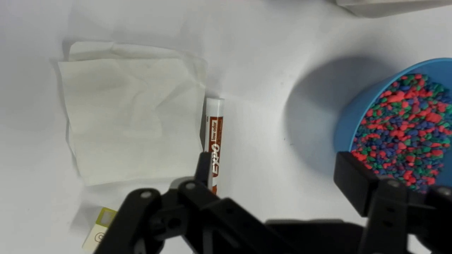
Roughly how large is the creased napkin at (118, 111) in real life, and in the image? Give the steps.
True size ≈ 12.2 cm
Edge pixels: (66, 114), (201, 107)
Size in the image = √((201 − 66)² + (114 − 107)²) = 135 px
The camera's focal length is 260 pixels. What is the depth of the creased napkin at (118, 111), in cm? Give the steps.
Distance from the camera = focal length × true size ÷ size in the image = 260 × 12.2 ÷ 135 = 23.5 cm
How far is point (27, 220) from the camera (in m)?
0.261
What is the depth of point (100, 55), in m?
0.228
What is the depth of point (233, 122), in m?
0.278
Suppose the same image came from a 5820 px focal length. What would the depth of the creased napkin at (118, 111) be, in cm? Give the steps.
Distance from the camera = focal length × true size ÷ size in the image = 5820 × 12.2 ÷ 135 = 526.0 cm
